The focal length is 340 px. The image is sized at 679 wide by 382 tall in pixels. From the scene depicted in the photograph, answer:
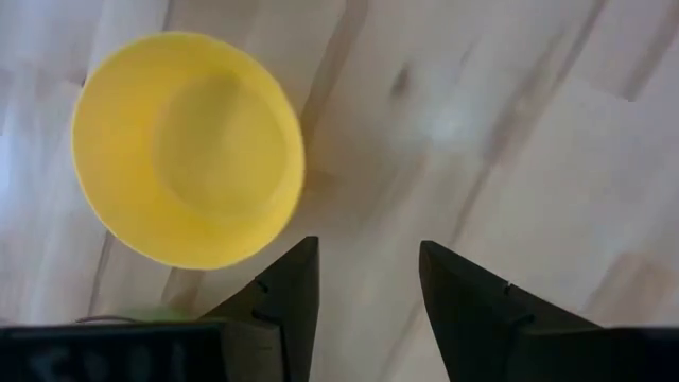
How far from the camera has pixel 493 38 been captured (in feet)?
0.65

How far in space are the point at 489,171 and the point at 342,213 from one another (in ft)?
0.32

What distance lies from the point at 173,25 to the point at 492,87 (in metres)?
0.20

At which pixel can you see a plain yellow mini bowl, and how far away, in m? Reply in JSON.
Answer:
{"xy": [187, 149], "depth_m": 0.219}

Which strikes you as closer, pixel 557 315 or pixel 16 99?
pixel 557 315

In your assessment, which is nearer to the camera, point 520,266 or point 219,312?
point 219,312

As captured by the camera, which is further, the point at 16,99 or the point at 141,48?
the point at 16,99

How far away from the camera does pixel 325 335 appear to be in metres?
0.24

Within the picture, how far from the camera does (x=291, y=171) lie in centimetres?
21.2

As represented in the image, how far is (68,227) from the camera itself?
0.778 ft

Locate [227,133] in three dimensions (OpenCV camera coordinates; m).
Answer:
(-0.072, -0.039, 0.216)

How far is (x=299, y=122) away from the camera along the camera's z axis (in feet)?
0.70

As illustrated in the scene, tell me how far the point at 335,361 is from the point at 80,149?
0.681 ft

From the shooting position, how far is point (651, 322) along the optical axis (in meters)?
0.23

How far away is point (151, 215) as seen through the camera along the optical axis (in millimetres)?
202

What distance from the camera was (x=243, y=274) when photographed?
0.779 feet

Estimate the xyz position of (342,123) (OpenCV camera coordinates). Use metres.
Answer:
(0.000, -0.044, 0.213)

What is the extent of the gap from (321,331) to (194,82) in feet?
0.61
